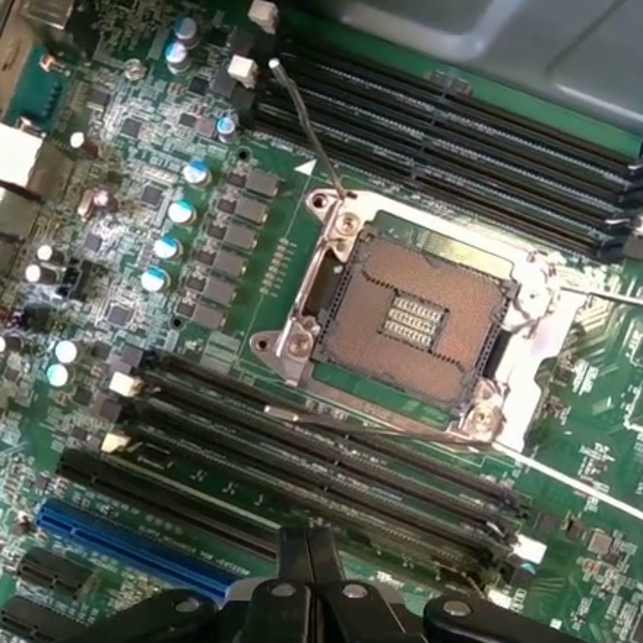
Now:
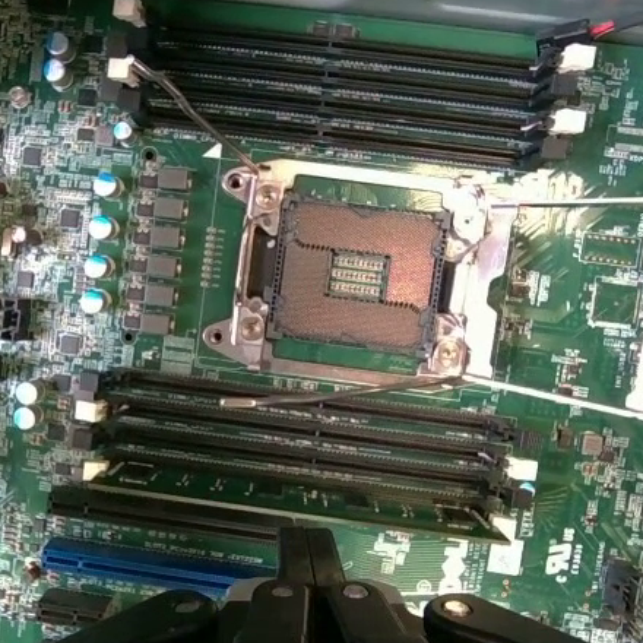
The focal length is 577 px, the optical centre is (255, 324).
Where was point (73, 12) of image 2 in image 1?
[206, 3]
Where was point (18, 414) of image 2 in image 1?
[52, 369]
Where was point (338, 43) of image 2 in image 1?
[451, 95]
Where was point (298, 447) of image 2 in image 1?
[313, 472]
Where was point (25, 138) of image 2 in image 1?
[129, 109]
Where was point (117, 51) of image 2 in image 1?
[240, 50]
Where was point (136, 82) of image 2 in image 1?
[252, 84]
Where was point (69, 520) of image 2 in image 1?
[72, 485]
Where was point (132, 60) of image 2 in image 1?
[252, 62]
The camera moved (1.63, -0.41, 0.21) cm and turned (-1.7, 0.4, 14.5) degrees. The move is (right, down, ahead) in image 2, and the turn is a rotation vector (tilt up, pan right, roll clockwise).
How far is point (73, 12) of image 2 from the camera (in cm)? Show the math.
In image 1: (206, 3)
Lens distortion: small
Without the rotation = (206, 3) rotated by (1.7, -0.4, -14.5) degrees = (119, 4)
Parallax in x = 119 - 73 = 46 px
Pixels from centre = 119 - 255 = -136 px
Depth = (focal length × move right - pixels from centre × move ahead) / parallax = (577 × 1.63 - (-136) × 0.21) / 46 = (940.51 - (-28.56)) / 46 = 969.07 / 46 = 21.1 cm
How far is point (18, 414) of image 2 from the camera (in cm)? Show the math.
In image 1: (52, 369)
Lens distortion: small
Without the rotation = (52, 369) rotated by (1.7, -0.4, -14.5) degrees = (64, 402)
Parallax in x = 64 - 18 = 46 px
Pixels from centre = 64 - 255 = -191 px
Depth = (focal length × move right - pixels from centre × move ahead) / parallax = (577 × 1.63 - (-191) × 0.21) / 46 = (940.51 - (-40.11)) / 46 = 980.62 / 46 = 21.3 cm
